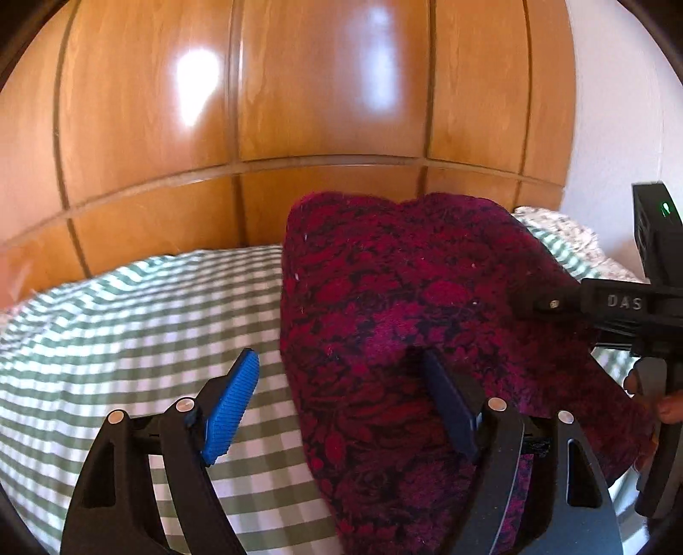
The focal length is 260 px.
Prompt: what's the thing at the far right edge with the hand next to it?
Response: another black gripper device

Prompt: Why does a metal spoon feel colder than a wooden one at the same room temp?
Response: Metal conducts heat away from your skin faster than wood does.

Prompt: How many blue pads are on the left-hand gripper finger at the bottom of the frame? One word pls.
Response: One

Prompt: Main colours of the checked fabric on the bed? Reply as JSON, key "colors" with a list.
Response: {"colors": ["green", "white"]}

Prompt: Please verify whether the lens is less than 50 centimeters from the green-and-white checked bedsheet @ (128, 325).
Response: yes

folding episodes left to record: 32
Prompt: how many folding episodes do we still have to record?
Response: There are 32 folding episodes left to record.

